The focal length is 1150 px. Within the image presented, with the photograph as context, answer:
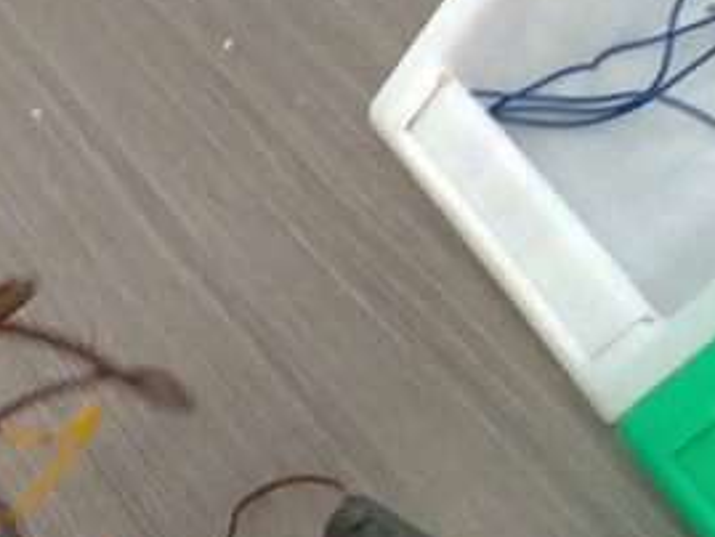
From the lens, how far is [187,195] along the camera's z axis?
0.397 m

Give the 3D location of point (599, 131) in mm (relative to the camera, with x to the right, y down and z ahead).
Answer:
(72, -42, 399)

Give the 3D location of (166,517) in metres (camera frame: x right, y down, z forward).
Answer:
(-0.058, 0.076, 0.346)

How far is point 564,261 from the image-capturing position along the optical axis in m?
0.336

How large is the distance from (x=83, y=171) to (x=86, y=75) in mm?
41

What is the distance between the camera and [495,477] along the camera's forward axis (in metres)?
0.351

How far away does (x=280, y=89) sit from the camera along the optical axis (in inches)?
16.34

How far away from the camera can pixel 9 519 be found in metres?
0.343

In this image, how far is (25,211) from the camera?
0.396 m

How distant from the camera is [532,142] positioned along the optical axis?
0.398 metres

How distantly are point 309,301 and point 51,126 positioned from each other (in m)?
0.119

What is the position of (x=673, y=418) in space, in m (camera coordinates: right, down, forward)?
(0.077, 0.039, 0.315)

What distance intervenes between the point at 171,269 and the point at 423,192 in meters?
0.085

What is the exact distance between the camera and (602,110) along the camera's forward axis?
0.400 metres

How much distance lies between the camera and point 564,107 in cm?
40.1

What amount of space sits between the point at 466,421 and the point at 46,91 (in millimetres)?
193
